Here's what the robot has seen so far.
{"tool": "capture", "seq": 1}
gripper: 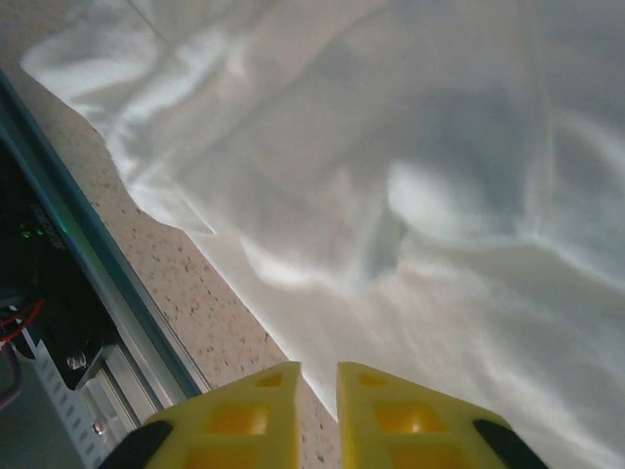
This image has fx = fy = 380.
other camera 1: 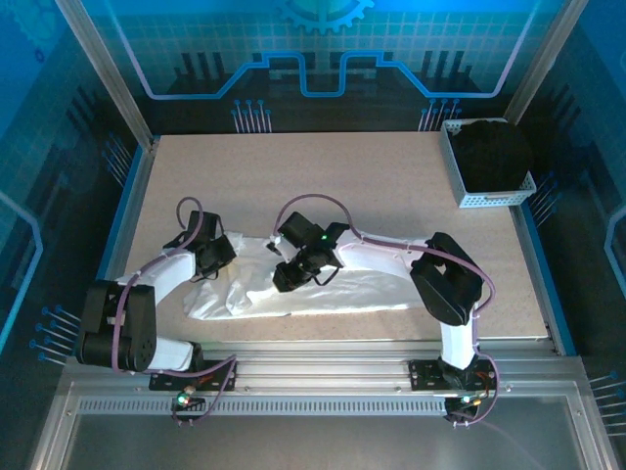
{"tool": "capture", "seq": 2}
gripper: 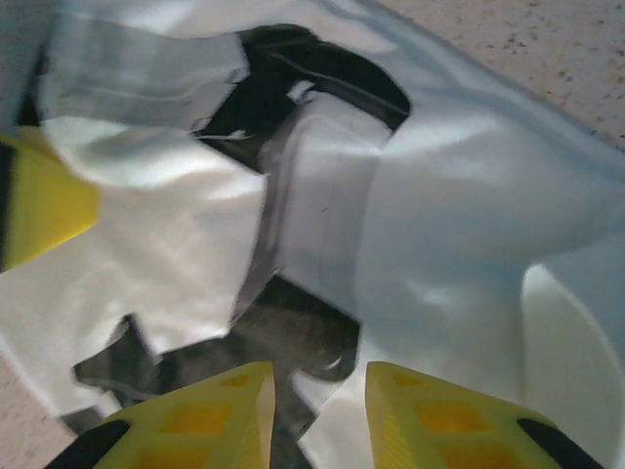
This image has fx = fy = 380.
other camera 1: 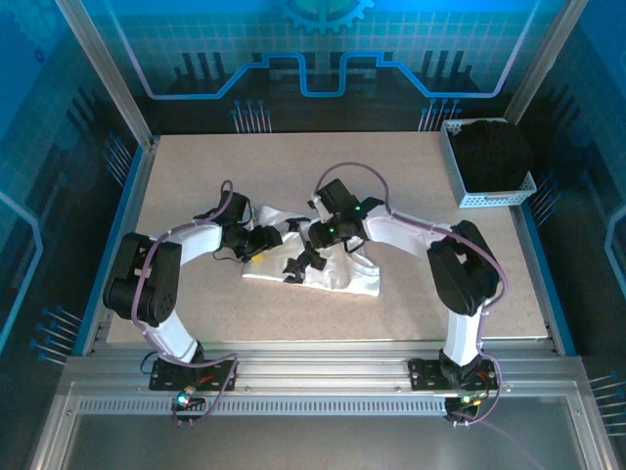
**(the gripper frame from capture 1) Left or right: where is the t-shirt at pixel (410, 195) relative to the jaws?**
right

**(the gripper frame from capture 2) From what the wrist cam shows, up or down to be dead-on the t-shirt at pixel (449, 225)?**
up

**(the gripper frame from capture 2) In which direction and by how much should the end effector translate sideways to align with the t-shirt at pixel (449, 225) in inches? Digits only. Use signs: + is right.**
2

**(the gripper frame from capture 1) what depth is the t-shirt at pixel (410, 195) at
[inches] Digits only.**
5

